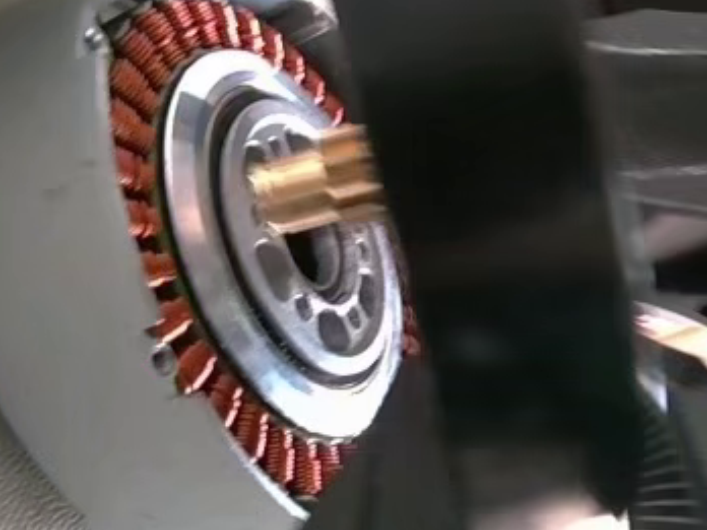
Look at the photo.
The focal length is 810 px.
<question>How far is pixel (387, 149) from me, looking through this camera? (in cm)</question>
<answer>5.7 cm</answer>
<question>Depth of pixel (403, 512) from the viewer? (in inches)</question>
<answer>2.6 in</answer>
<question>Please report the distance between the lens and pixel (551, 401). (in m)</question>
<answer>0.064 m</answer>
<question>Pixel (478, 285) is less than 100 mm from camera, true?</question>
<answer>yes</answer>
